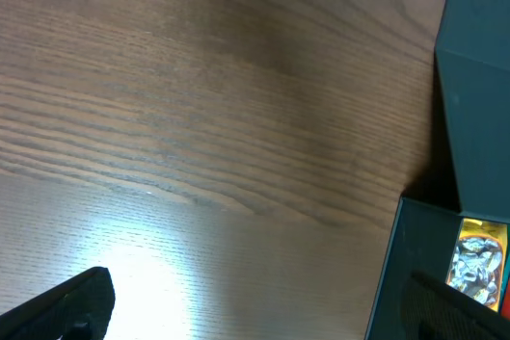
In the camera on the hand, the lid @ (x=498, y=37) is how much up or down from the gripper center line? -> 5.7 cm up
Could you work out how far sideways the hand must move to line up with the lid @ (x=498, y=37)? -> 27.6 cm right
how far ahead of the gripper tips is the lid @ (x=498, y=37) along its axis -> ~31.2 cm
